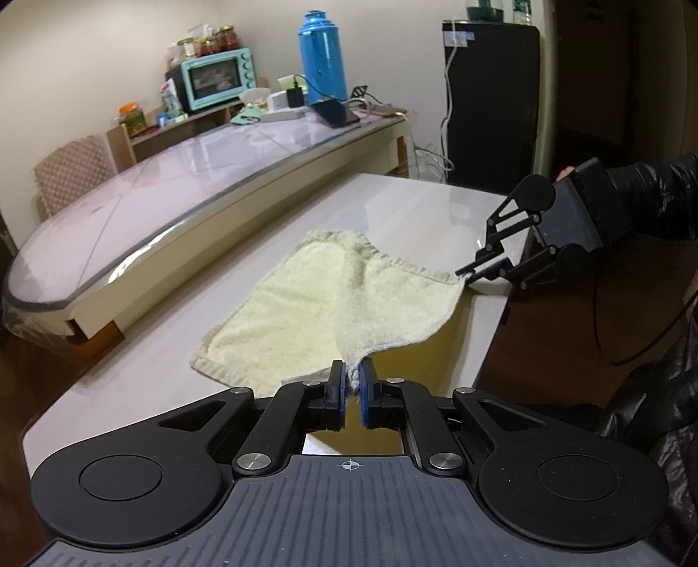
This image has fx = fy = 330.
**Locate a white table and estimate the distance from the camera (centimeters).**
(144, 379), 30 cm

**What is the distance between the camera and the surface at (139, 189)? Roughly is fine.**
58 cm

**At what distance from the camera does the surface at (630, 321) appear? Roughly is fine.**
103 cm

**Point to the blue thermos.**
(320, 52)

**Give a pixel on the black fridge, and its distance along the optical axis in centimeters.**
(488, 100), 77 cm

